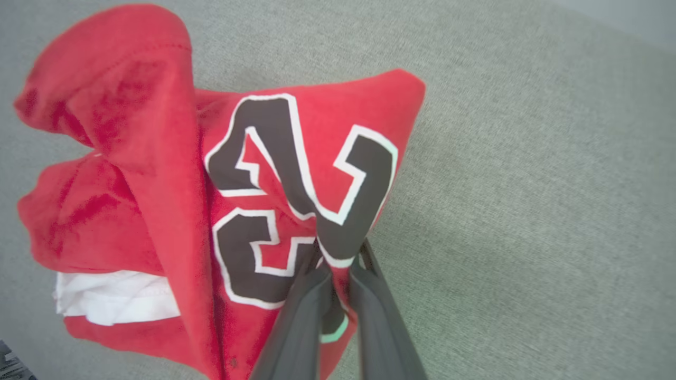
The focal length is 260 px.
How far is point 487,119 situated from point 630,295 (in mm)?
137

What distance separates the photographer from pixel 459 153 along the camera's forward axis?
0.563ft

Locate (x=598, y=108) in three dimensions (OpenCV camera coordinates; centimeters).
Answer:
(18.8, -5.9, 18.1)

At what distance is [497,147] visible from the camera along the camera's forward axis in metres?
0.172

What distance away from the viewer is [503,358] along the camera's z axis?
0.144 m

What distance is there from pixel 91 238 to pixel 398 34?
230 mm

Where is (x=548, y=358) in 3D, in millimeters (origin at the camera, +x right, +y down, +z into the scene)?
(119, 95, 142)

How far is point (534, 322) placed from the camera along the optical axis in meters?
0.146

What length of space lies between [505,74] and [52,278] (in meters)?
0.363

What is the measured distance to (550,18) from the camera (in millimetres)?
209

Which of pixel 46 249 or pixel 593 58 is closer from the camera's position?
pixel 46 249

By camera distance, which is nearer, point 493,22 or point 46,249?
point 46,249

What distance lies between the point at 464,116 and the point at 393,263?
0.362 feet

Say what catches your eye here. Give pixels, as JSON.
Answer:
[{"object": "garment", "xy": [132, 106]}]

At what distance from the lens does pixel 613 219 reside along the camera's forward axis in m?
0.159

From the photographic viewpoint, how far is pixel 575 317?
5.75 inches

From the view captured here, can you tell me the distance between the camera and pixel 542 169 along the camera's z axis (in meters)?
0.168
